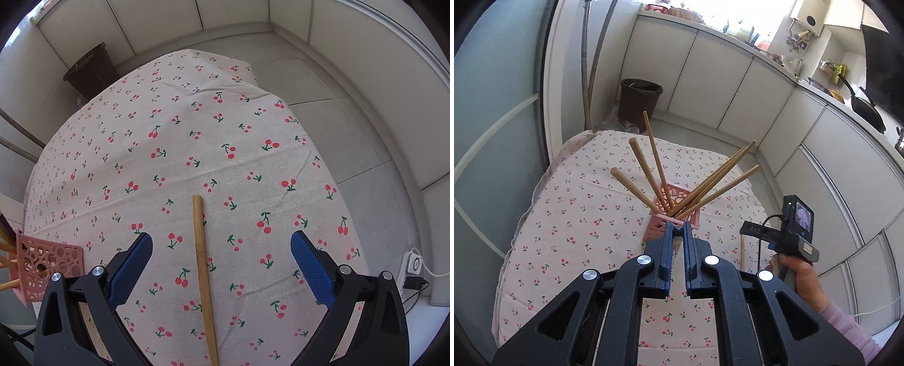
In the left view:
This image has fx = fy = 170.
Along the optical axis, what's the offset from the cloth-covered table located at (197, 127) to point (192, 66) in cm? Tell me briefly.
My estimate is 4.0 centimeters.
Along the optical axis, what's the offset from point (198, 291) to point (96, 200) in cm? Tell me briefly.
My estimate is 4.7 centimeters.
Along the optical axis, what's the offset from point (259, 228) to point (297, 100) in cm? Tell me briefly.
My estimate is 37.0 centimeters.
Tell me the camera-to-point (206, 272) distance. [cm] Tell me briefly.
Close to 13.0 centimeters.
